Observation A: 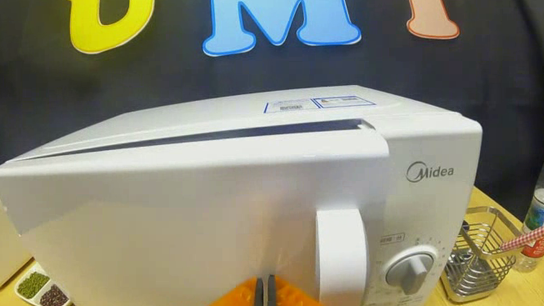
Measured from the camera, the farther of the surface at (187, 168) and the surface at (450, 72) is the surface at (450, 72).
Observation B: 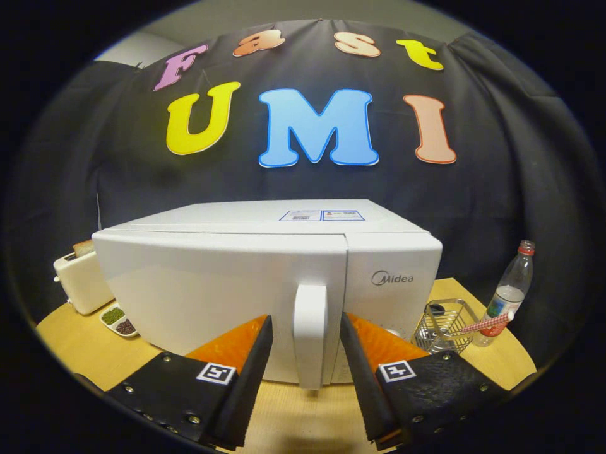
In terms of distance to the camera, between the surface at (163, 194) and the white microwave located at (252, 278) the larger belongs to the surface at (163, 194).
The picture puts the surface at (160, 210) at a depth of 61.4 centimetres.
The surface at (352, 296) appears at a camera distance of 12.7 centimetres.
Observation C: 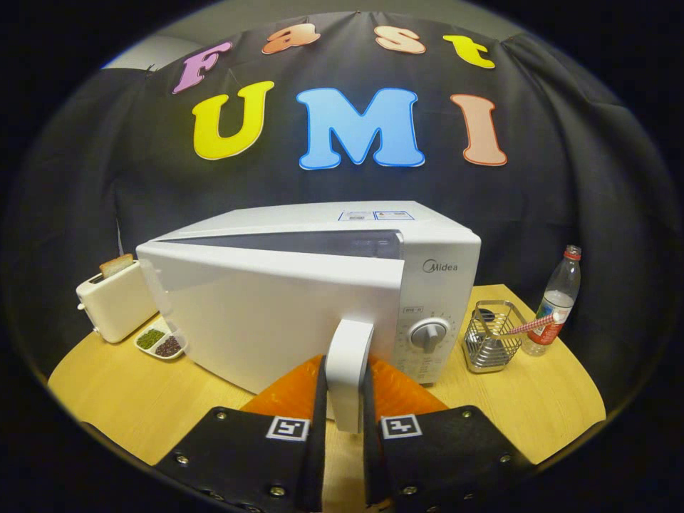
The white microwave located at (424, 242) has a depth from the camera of 16.6 centimetres.
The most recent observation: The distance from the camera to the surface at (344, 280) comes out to 11.7 centimetres.
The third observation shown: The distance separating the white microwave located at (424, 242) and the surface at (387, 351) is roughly 9.3 centimetres.
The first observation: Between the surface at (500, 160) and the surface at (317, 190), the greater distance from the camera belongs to the surface at (500, 160).
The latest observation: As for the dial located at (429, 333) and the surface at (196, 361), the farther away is the surface at (196, 361).
